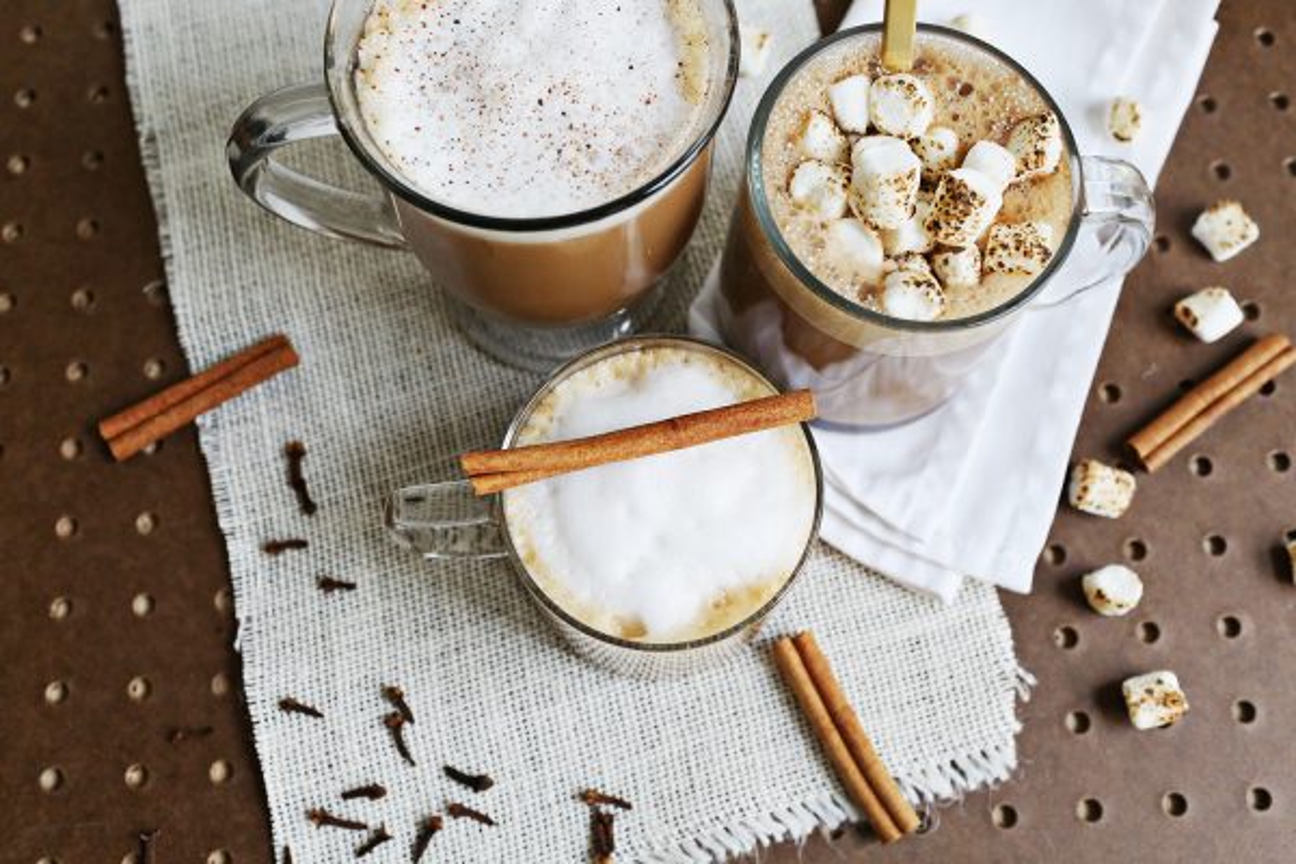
Prompt: With the gripper opened to 60 millimetres, will the glass rim at pixel (843, 299) fit between the fingers? Answer yes or no.
Response: no

Prompt: For my lab report, what is the width of the glass mug at pixel (491, 538)? In mm, please. Reply in plain English.
Response: Roughly 103 millimetres.

Prompt: Let me know whether the marshmallow at pixel (884, 182) exceeds 40 millimetres in width. Answer yes or no.
Response: no

Prompt: What's the minimum gripper opening that fits around the clear glass mug at pixel (886, 344)? In mm, please. Reply in plain English.
Response: Probably around 111 millimetres.

Prompt: Quick check: the frothed milk foam at pixel (664, 504) wider than 30 millimetres? Answer yes or no.
Response: yes

Prompt: Actual length of the cinnamon stick at pixel (633, 443), please. In mm, please. Reply in plain English.
Response: That's around 84 millimetres.

